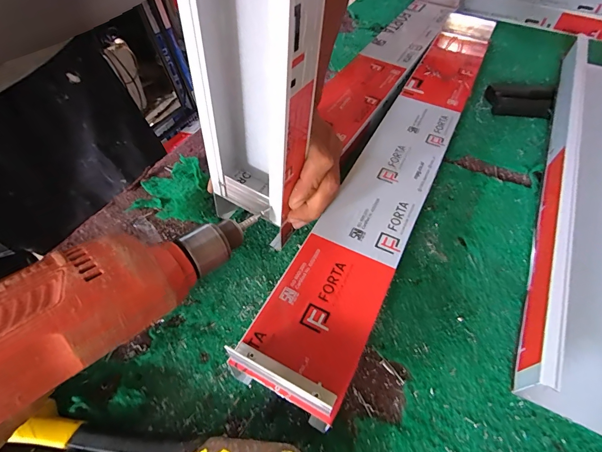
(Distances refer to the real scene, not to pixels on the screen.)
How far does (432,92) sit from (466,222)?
184mm

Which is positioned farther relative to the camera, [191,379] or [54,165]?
[54,165]

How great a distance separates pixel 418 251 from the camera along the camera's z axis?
339 millimetres

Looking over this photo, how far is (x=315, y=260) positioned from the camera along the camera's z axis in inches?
11.11

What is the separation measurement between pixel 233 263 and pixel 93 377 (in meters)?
0.136

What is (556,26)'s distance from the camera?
631 millimetres

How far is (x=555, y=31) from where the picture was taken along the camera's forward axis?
2.084 feet

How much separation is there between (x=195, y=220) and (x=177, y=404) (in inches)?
6.54

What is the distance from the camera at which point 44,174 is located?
439mm

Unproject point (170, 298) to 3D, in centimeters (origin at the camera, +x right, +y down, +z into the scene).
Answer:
(-8.2, 4.5, 21.5)

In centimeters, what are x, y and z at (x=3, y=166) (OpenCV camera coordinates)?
(-35.3, -7.1, 40.6)

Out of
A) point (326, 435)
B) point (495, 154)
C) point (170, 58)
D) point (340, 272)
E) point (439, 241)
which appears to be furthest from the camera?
point (170, 58)

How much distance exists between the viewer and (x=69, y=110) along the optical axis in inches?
16.35

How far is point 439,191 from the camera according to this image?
0.389 metres

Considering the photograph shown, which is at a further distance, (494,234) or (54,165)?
(54,165)

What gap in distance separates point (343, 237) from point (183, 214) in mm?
161

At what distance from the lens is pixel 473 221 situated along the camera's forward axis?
1.188 feet

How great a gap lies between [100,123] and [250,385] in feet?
1.236

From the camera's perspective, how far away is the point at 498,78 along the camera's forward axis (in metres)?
0.534

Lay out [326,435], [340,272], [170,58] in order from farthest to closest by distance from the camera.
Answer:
[170,58], [340,272], [326,435]

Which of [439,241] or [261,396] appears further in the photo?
[439,241]

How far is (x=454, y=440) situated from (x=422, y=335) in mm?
74

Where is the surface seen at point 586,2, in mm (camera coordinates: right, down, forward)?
(489, -383, 594)
